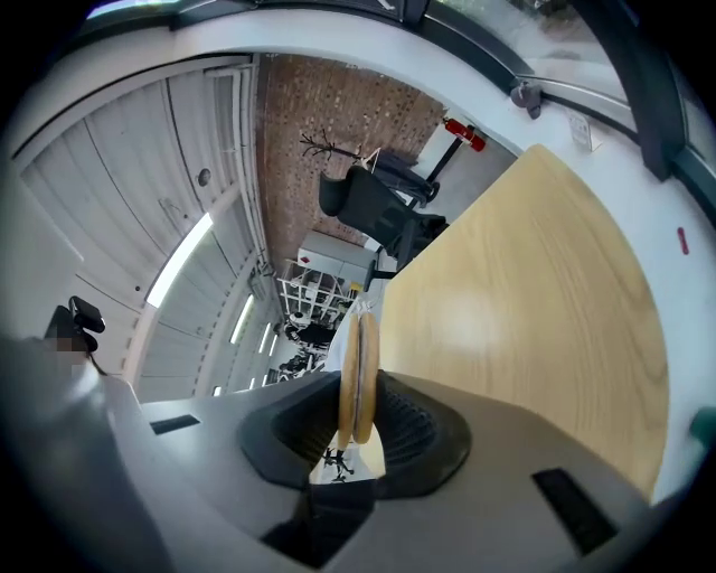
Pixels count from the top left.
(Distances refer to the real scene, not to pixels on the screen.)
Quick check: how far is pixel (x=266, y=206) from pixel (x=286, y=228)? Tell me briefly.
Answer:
Straight line: 0.61 m.
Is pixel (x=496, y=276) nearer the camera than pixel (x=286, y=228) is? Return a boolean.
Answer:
True
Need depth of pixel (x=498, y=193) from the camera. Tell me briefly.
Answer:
0.23 m or so.
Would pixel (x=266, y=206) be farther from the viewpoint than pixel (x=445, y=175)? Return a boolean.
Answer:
True
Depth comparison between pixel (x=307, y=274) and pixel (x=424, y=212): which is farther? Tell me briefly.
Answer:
Pixel (x=307, y=274) is the more distant one.
